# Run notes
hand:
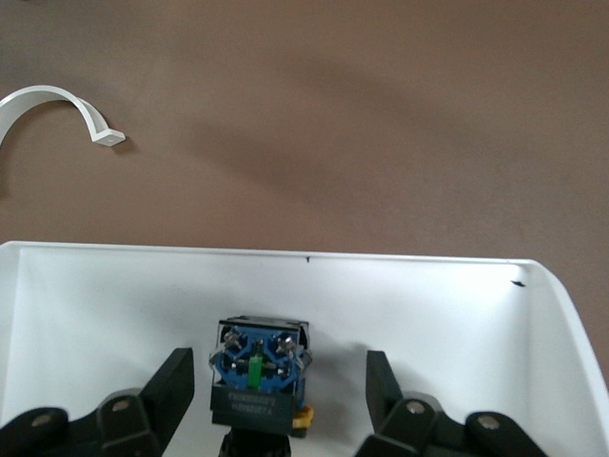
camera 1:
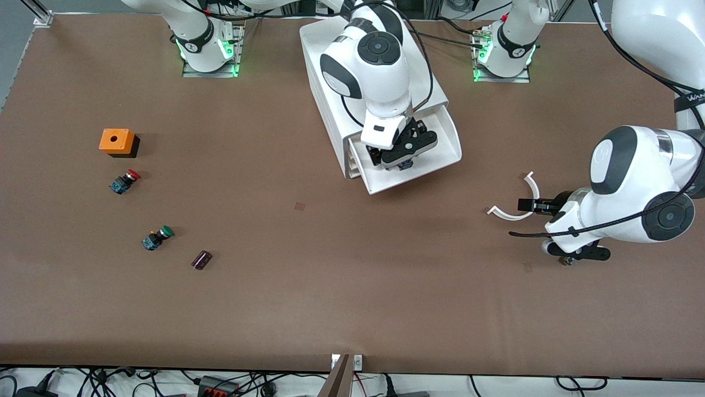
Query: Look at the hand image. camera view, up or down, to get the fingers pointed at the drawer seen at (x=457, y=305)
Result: up
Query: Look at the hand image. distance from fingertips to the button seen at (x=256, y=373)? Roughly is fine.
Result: about 22 mm
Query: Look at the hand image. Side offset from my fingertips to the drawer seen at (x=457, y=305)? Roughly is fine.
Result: 78 mm to the right
